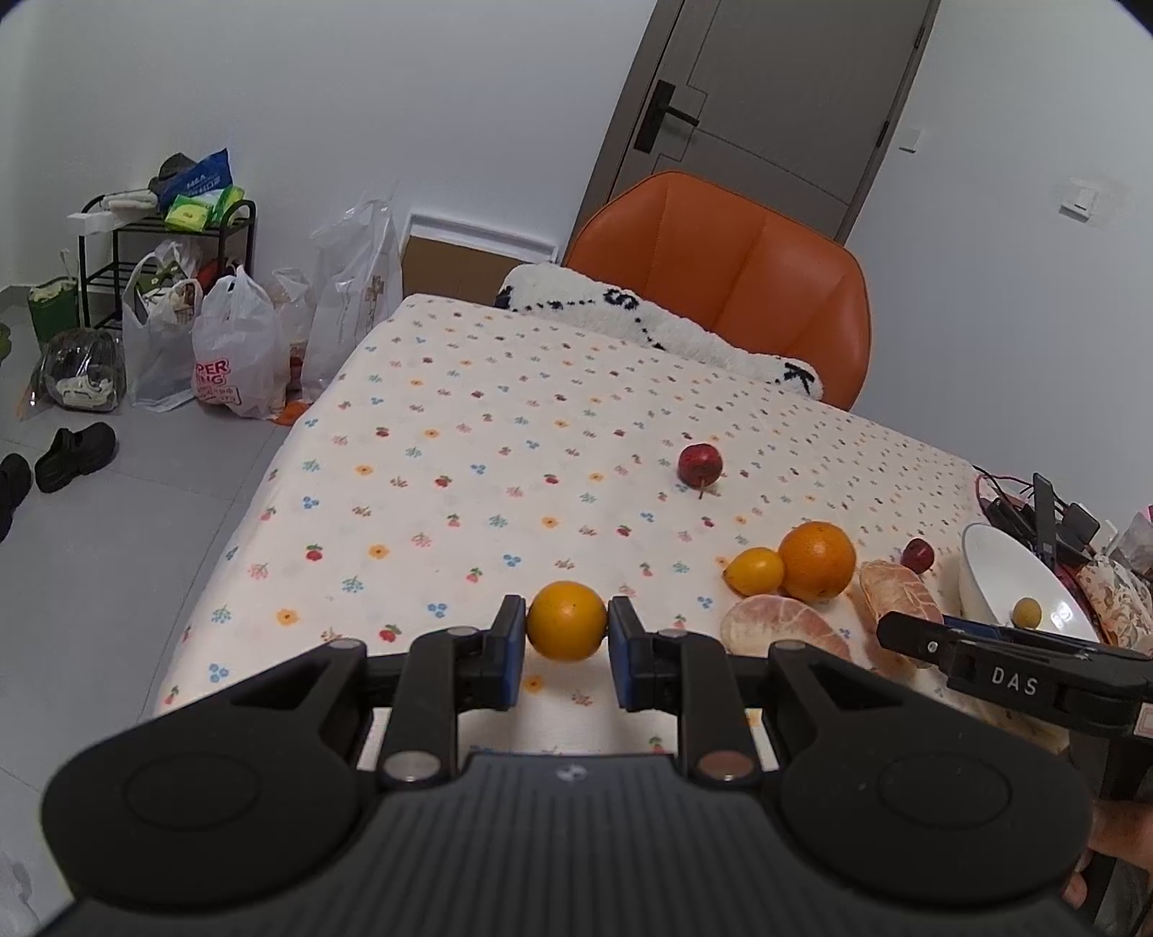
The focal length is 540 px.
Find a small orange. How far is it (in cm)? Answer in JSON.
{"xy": [567, 620], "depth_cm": 14.6}
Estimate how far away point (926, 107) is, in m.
1.12
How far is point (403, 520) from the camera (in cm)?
21.9
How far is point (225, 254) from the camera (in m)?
1.26
